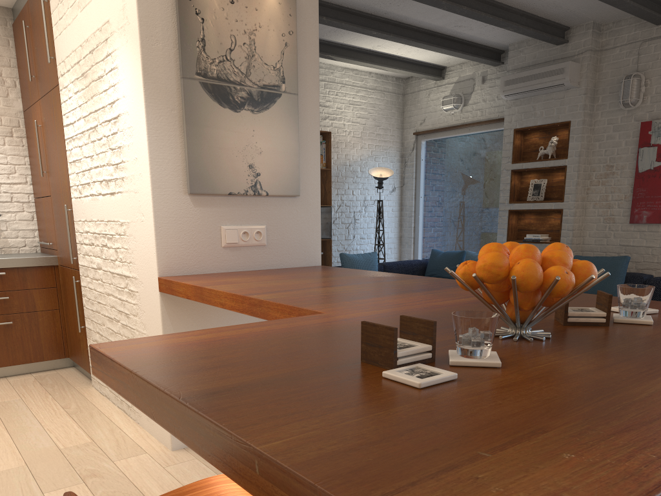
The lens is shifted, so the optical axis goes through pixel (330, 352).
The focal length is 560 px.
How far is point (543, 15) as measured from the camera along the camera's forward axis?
5346mm

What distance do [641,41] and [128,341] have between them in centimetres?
603

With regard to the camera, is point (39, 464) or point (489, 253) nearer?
point (489, 253)

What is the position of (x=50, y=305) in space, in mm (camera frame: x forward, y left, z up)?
(4444, 2210, 377)

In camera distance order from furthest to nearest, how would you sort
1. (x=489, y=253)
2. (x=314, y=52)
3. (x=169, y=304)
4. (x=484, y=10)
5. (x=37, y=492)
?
(x=484, y=10) > (x=314, y=52) > (x=169, y=304) > (x=37, y=492) > (x=489, y=253)

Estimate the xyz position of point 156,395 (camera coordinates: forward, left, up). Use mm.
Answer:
(975, 301, -74)

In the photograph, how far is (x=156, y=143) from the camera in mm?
2637

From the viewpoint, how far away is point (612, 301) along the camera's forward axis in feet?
6.14

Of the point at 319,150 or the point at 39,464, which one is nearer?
the point at 39,464

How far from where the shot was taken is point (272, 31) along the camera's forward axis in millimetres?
2862

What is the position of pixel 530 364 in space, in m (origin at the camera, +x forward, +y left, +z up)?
(1.09, -0.39, -0.02)

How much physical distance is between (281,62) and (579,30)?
4.19 m

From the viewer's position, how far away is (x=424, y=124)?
7.57 m

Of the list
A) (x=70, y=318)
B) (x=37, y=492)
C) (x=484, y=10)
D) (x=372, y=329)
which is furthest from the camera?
(x=484, y=10)

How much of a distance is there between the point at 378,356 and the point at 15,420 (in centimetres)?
314

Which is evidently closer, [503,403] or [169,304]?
[503,403]

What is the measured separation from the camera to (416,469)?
645 millimetres

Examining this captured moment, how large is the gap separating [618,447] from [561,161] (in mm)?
6036

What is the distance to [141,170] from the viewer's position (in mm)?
2717

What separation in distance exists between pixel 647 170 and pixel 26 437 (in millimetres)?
5729

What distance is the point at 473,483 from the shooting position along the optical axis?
61 cm

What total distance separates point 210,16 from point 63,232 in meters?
2.14

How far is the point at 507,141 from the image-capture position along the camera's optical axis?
21.1 feet
